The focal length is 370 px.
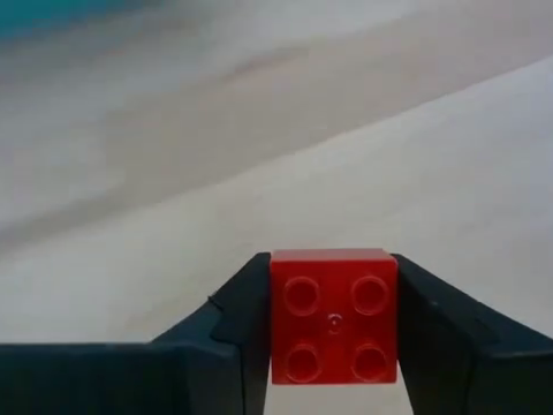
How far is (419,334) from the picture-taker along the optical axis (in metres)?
0.074

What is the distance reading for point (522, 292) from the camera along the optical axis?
0.682ft

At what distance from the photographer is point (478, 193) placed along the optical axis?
0.673 ft

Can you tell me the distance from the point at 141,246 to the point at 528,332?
156 millimetres

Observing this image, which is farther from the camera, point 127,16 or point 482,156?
point 482,156

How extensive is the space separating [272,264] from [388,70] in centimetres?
15.1

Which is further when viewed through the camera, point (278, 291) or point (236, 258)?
point (236, 258)

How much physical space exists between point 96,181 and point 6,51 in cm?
6.8

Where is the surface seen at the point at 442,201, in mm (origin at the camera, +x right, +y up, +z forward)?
(92, 3, 201)

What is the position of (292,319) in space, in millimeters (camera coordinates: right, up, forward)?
(4, -27, 91)

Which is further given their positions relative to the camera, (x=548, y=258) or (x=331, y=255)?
(x=548, y=258)

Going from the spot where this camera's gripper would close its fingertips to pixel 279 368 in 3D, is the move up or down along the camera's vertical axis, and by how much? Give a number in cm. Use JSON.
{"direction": "down", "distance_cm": 1.9}

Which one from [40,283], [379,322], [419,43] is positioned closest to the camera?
[379,322]

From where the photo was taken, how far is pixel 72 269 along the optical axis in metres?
0.171

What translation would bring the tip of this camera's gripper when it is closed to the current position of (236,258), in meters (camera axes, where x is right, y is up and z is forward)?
(-0.034, -0.005, 0.074)

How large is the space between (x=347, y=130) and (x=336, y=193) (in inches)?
1.30

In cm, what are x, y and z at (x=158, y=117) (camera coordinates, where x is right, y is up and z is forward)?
(-5.6, 4.3, 17.9)

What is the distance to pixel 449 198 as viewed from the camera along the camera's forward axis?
20.2 cm

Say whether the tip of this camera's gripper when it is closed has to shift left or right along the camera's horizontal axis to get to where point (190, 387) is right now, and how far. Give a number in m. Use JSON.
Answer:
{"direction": "left", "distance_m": 0.025}

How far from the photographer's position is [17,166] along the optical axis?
6.65 inches

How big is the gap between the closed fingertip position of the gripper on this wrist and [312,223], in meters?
0.082

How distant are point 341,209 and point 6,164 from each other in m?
0.155

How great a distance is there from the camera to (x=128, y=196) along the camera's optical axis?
0.176 metres

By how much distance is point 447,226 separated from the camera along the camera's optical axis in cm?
20.1

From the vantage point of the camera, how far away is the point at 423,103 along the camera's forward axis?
202 millimetres

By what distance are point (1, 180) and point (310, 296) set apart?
154mm

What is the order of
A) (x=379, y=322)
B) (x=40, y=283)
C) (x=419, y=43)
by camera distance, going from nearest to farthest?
(x=379, y=322)
(x=40, y=283)
(x=419, y=43)
